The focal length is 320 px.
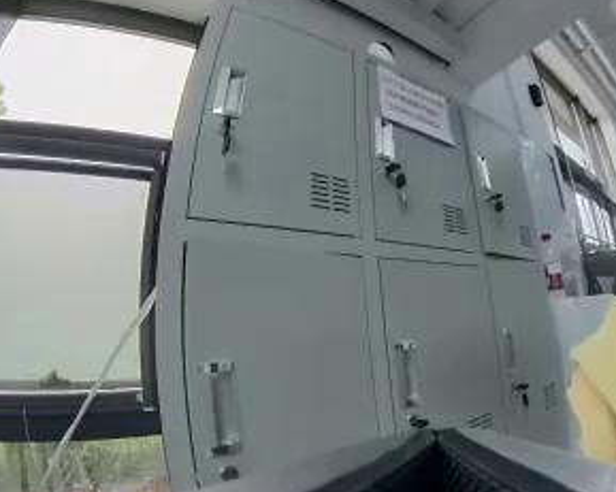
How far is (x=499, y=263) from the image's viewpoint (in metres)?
0.665

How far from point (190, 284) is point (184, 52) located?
146.6 cm

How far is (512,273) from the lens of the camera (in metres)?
0.676

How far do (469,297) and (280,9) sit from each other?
136.2 centimetres

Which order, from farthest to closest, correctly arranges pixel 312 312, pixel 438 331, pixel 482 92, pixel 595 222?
pixel 595 222 → pixel 482 92 → pixel 438 331 → pixel 312 312

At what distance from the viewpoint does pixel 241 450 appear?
362mm

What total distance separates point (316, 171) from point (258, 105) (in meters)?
0.144

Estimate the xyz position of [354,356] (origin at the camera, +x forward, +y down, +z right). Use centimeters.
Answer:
(46.7, 16.6, 6.4)

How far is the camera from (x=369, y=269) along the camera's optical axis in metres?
0.525

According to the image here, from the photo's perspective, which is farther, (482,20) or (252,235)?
(482,20)

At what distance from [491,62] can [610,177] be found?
478.0cm

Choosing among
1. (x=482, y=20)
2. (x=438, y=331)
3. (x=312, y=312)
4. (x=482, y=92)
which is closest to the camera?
(x=312, y=312)

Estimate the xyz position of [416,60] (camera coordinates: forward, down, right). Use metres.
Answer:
(1.537, -1.001, 0.508)

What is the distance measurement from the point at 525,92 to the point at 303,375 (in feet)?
9.248

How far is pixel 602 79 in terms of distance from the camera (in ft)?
12.257

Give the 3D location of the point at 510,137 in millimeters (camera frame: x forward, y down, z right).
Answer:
(857, -366, 610)

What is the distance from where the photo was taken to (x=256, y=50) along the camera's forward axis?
563 mm

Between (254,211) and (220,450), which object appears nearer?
(220,450)

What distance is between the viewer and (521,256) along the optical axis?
0.708 m

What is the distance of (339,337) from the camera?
46.7 centimetres

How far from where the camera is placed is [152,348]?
99.2 centimetres

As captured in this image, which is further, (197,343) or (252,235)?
(252,235)

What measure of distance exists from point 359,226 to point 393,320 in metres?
0.168
